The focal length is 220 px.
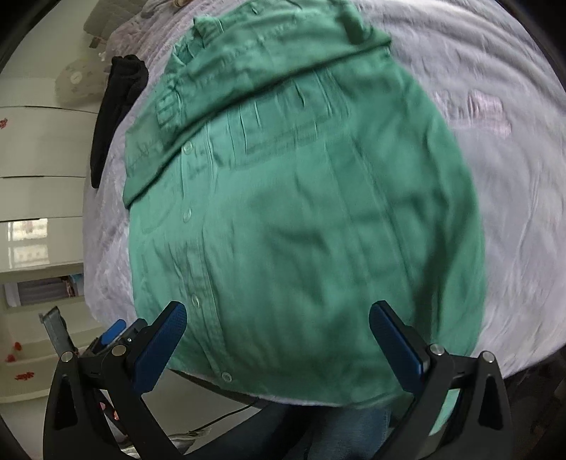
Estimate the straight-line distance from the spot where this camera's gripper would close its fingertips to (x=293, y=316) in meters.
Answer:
0.036

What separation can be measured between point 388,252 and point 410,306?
0.037m

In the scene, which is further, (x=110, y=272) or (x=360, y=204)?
(x=110, y=272)

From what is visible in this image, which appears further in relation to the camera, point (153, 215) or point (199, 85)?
point (153, 215)

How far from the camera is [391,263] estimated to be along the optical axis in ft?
0.392

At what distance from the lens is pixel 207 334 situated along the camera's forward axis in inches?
8.90

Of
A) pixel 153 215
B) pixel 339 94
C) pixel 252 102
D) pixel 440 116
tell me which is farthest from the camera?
pixel 153 215

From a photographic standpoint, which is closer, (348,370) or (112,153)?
(348,370)

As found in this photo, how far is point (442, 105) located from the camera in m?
0.109

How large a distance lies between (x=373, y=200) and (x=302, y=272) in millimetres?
70

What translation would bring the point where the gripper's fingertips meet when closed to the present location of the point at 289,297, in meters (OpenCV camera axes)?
(0.007, 0.007, 0.029)

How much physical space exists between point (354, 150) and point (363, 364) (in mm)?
152

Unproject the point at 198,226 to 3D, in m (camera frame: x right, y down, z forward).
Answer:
(-0.091, -0.014, 0.237)

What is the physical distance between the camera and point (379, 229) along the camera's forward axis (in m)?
0.125

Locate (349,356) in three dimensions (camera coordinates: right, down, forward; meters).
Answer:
(0.049, 0.083, 0.130)

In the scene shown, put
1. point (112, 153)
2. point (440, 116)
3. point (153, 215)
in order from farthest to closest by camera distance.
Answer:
point (112, 153)
point (153, 215)
point (440, 116)

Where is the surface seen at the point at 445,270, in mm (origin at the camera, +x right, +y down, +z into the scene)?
(97, 19, 98)

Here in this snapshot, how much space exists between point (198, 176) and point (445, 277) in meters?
0.266

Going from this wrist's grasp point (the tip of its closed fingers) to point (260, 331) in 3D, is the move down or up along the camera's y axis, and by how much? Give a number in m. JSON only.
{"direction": "down", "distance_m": 0.043}

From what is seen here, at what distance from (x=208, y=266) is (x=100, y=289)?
60.5 centimetres

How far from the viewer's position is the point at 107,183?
0.451m

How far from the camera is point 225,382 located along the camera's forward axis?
22.2cm

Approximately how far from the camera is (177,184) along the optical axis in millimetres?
276

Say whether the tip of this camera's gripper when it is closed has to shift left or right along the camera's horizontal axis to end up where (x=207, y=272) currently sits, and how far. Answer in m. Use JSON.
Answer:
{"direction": "left", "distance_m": 0.076}

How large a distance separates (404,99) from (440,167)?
0.064m

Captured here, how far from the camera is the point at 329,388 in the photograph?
14.2cm

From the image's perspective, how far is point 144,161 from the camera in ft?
1.098
